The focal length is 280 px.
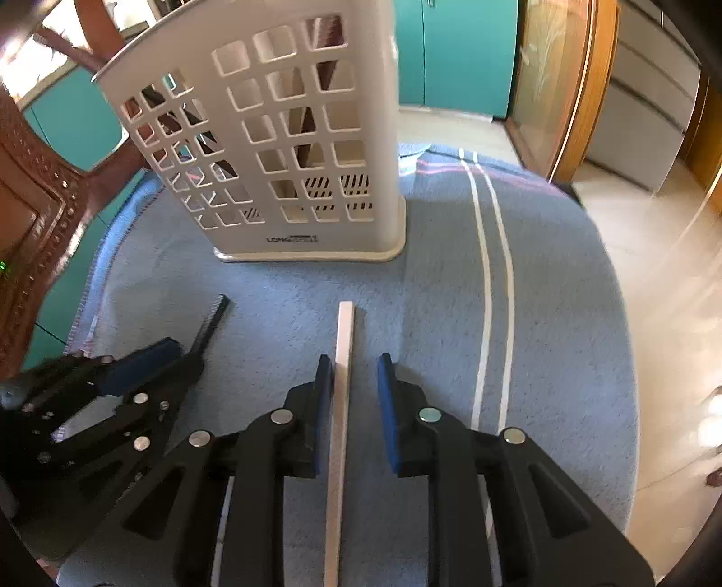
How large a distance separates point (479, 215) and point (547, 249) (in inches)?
1.96

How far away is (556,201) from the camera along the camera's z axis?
0.530 ft

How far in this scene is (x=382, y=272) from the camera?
0.497ft

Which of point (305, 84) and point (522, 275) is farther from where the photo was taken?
point (522, 275)

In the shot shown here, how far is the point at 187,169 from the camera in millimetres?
109

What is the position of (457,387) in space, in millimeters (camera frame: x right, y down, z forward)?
(45, 42, 114)

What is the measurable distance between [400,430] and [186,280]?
17.2cm

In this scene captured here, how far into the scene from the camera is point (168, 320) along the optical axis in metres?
0.154

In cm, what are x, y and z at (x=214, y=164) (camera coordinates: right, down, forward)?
(-6.9, -6.2, 11.0)

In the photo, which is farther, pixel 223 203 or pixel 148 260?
pixel 148 260

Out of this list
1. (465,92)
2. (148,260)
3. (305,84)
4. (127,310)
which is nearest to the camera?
(305,84)

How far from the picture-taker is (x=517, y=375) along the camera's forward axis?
11.0cm

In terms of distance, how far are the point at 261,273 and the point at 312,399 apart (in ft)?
0.326

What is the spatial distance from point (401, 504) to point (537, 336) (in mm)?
102

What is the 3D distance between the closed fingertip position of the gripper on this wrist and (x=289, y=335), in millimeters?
40

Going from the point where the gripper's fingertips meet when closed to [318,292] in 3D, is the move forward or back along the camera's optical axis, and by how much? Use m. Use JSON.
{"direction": "forward", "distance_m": 0.022}

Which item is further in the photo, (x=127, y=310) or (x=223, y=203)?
(x=127, y=310)

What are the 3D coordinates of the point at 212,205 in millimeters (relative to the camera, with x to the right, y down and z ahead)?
(-81, -49, 135)

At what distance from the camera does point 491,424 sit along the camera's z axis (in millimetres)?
102

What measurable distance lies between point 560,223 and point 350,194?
14.5 cm

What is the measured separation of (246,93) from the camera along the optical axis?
78 mm

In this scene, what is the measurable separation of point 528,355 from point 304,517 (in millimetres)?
128

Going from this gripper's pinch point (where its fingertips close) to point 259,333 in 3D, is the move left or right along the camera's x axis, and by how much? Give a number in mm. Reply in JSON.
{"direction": "left", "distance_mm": 54}

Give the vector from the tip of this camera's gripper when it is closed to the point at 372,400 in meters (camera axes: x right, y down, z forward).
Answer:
(0.006, 0.011, -0.012)

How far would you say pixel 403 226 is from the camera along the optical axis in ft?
0.542

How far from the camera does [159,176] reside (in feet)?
0.372

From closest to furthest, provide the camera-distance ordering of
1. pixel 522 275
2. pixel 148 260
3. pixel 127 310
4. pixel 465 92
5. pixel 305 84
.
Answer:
pixel 305 84 < pixel 522 275 < pixel 127 310 < pixel 148 260 < pixel 465 92
